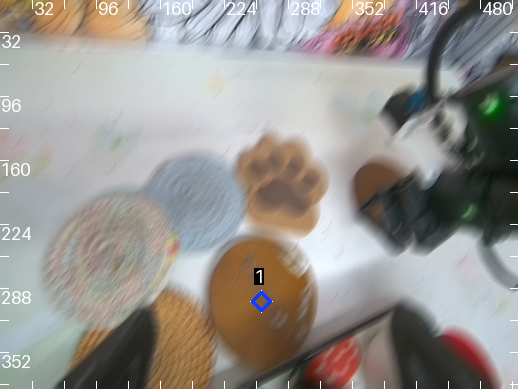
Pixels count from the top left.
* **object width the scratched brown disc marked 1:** 11.0cm
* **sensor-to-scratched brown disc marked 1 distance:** 27.1cm
